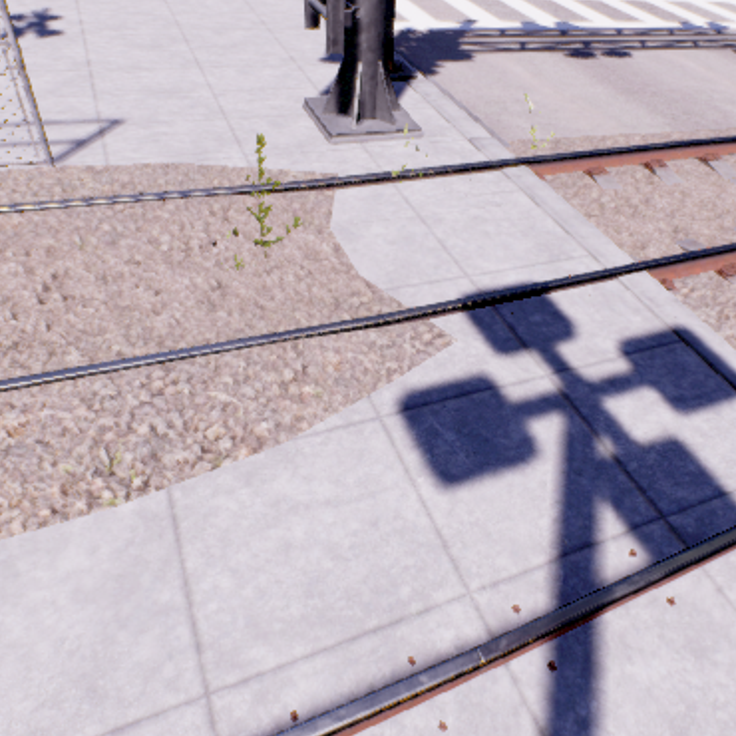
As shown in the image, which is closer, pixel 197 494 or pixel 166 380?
pixel 197 494

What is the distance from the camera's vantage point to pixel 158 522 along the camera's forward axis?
3.41 metres

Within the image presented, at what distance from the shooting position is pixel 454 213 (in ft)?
19.5

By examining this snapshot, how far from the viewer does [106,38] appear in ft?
29.0

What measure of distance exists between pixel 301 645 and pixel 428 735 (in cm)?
68

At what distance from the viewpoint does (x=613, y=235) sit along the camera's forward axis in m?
6.04

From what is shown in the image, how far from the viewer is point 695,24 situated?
1342cm

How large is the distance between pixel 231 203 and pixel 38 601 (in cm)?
364

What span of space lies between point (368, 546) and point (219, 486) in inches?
35.0

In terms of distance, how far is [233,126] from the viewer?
7058 mm

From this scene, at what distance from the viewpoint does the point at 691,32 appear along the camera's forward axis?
1285 cm

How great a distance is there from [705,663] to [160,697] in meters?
2.46

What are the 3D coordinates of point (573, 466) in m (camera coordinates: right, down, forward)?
(1.26, 0.59, 3.74)

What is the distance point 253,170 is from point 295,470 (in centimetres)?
369

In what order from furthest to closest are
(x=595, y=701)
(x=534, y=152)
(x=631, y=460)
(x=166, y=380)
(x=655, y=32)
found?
(x=655, y=32) → (x=534, y=152) → (x=166, y=380) → (x=631, y=460) → (x=595, y=701)

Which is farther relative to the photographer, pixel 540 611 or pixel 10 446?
pixel 10 446

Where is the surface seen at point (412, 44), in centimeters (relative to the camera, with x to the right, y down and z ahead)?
(80, -545, 1062)

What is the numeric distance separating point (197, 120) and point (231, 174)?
4.56ft

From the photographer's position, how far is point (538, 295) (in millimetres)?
5016

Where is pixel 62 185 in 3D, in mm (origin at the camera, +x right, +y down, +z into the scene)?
(-2542, -1549, 5712)

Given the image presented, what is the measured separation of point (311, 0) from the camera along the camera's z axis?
6662mm

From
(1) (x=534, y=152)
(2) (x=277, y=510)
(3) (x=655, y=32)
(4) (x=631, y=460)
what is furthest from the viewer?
(3) (x=655, y=32)

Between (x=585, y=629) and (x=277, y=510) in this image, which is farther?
(x=277, y=510)
